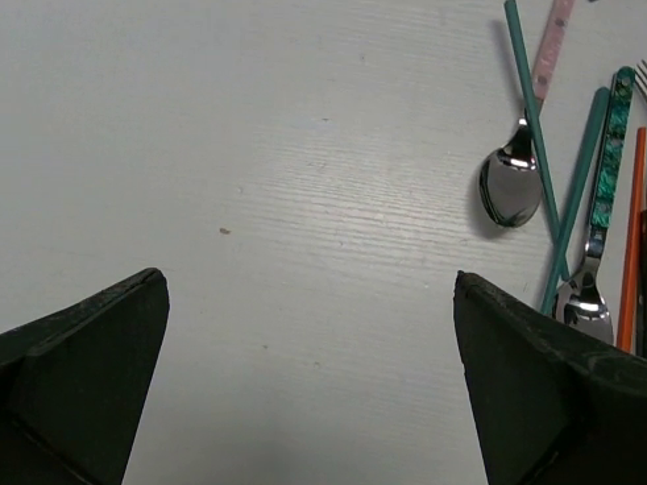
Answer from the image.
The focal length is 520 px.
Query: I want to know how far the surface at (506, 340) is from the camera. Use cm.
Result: Close to 10.4 cm.
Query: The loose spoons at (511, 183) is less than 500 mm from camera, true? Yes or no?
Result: yes
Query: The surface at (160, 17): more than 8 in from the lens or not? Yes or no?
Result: yes
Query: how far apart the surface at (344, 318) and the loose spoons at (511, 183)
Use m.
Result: ~0.134 m
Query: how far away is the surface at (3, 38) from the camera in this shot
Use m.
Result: About 0.364 m from the camera.
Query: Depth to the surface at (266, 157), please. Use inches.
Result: Close to 13.7 in.
